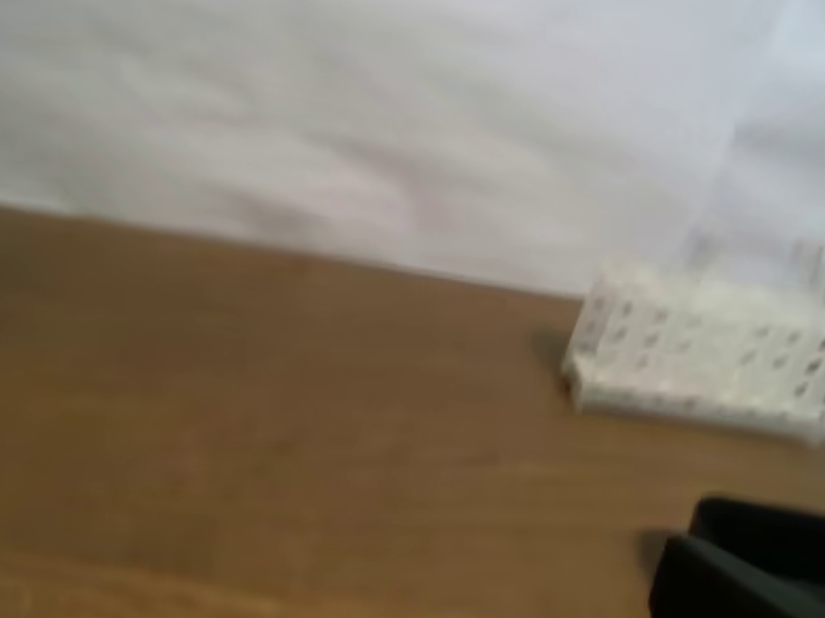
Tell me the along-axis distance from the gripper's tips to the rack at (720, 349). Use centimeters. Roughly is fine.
34 centimeters.
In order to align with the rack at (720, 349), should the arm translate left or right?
Right.
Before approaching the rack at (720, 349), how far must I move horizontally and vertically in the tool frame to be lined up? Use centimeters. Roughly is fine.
25 centimeters to the right; 14 centimeters down.
